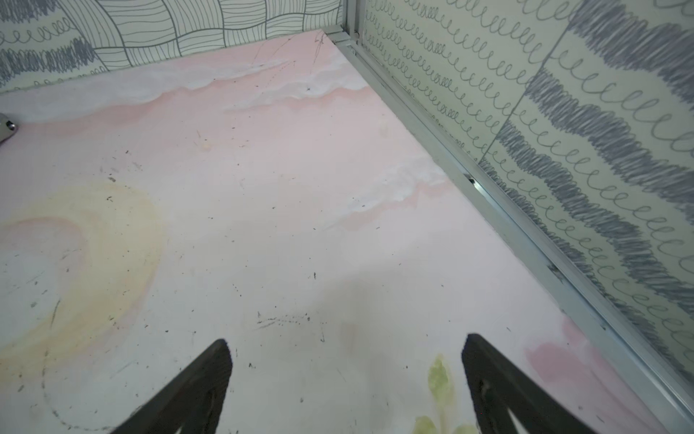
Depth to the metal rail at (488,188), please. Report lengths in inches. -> about 11.5 in
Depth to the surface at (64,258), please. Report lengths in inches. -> about 7.8 in
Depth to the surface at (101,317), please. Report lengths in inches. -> about 6.9 in
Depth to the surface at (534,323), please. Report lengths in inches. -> about 7.4 in
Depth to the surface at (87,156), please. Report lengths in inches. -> about 9.9 in
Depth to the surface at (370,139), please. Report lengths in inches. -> about 11.1 in
